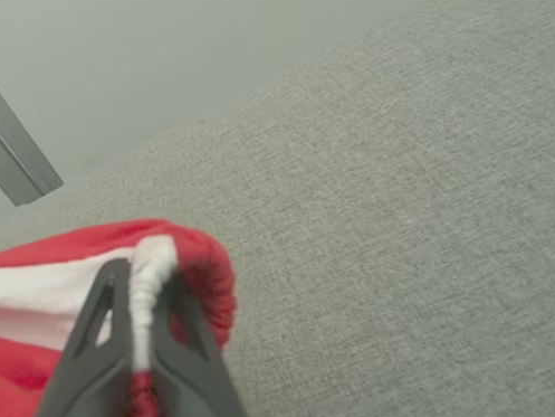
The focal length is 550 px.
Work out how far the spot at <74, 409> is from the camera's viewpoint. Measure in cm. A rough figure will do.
~7 centimetres

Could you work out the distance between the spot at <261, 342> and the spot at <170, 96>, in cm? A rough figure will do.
~50 centimetres

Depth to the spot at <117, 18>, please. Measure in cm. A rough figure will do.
~59 centimetres

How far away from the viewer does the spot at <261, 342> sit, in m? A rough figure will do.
~0.19 metres

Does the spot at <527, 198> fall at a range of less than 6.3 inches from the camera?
no

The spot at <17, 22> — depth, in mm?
~555 millimetres

